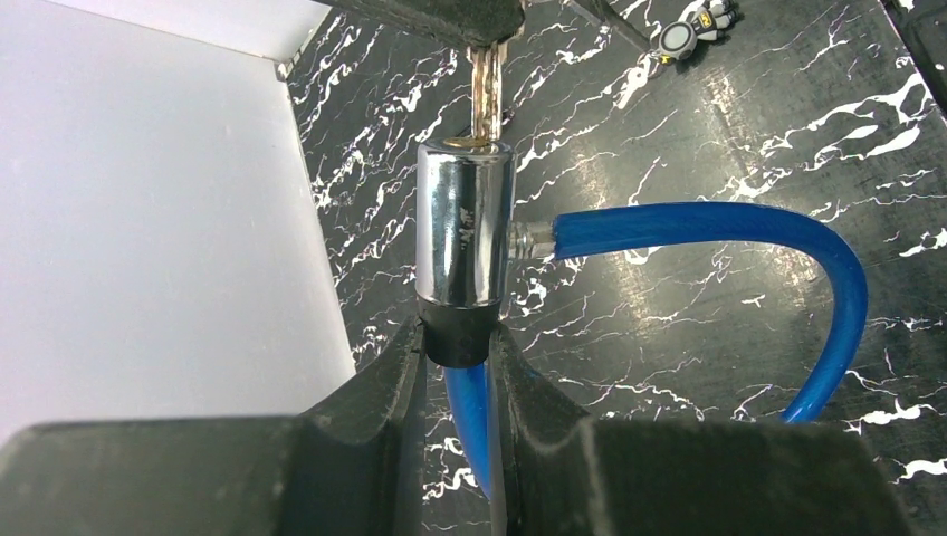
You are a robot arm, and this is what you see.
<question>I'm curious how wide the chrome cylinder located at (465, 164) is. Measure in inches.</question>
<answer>0.9</answer>
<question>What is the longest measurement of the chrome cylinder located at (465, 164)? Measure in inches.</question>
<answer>1.6</answer>
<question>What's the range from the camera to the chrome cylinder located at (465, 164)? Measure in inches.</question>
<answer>4.2</answer>
